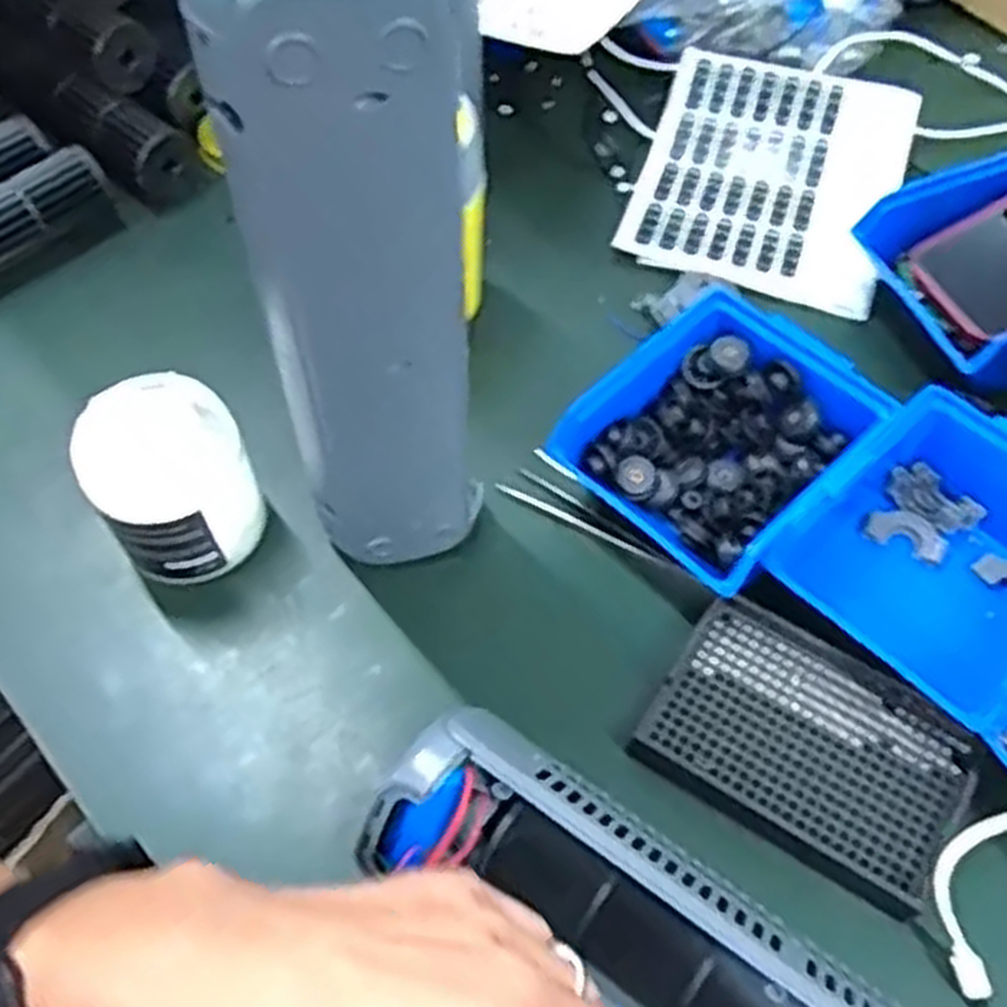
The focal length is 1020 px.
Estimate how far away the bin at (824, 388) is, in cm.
51.7
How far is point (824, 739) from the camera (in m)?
0.450
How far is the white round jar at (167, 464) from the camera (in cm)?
50.3
